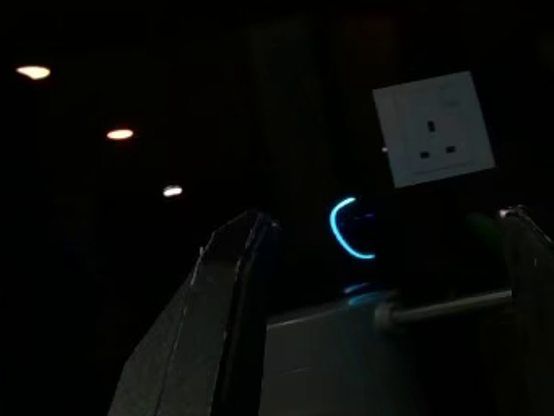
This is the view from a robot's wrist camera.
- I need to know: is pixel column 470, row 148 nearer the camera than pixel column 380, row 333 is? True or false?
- false
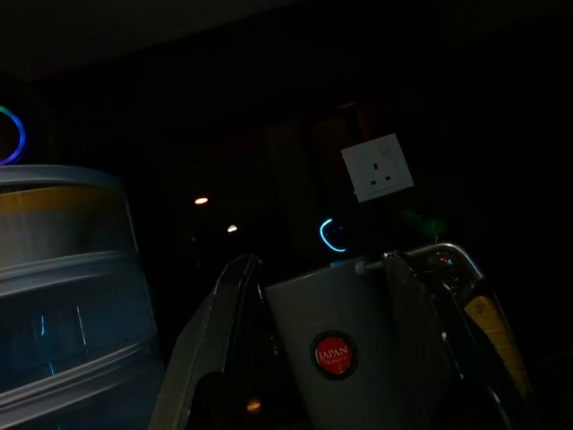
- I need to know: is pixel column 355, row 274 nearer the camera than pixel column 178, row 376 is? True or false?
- false
